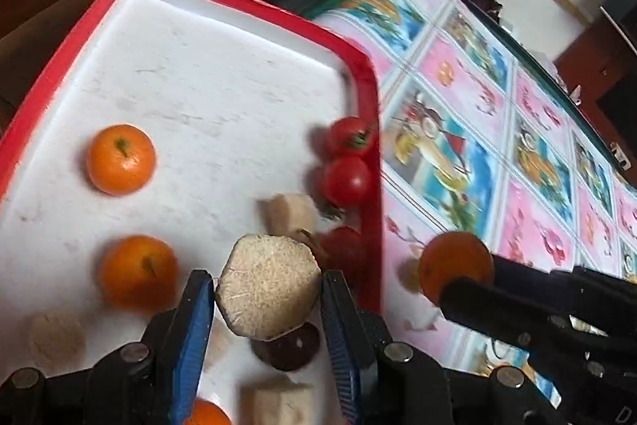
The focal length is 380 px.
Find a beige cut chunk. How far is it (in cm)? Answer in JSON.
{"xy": [269, 281], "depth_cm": 11.2}
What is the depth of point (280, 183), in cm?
22.5
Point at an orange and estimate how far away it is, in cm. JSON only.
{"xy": [122, 153], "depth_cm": 16.4}
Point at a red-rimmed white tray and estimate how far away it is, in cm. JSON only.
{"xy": [231, 83], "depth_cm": 24.6}
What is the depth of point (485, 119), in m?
0.371
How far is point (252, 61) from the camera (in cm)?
26.3
